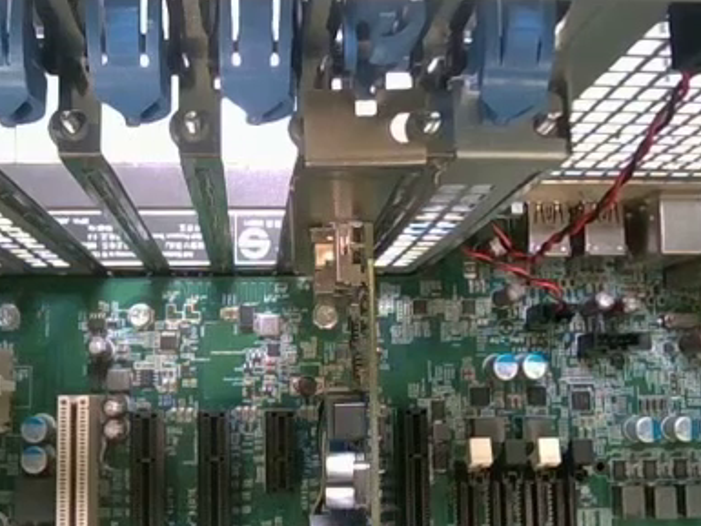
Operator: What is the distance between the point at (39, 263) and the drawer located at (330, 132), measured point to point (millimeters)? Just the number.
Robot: Not found.
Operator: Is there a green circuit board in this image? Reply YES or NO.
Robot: YES.
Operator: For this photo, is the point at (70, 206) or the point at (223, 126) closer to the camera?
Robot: point at (223, 126)
